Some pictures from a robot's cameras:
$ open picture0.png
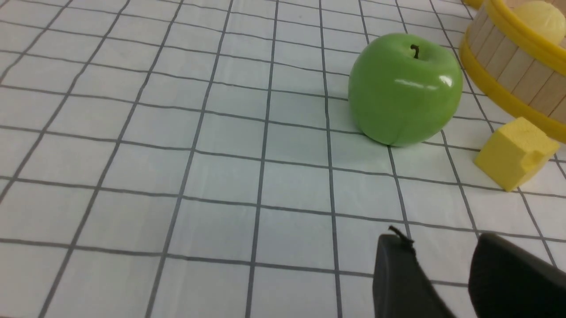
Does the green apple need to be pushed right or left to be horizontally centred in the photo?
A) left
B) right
A)
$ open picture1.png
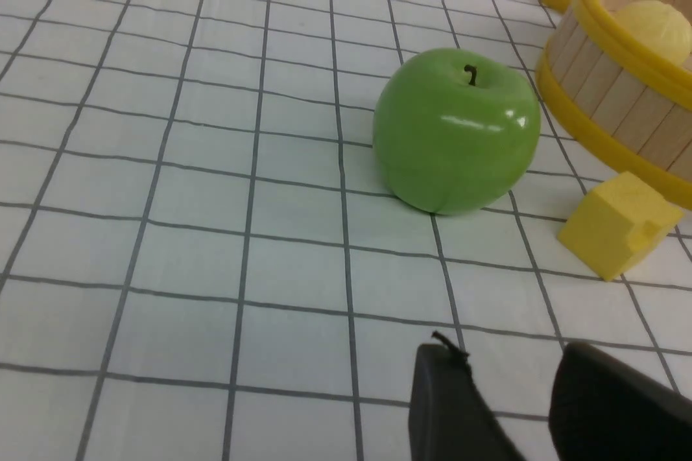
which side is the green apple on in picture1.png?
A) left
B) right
B)
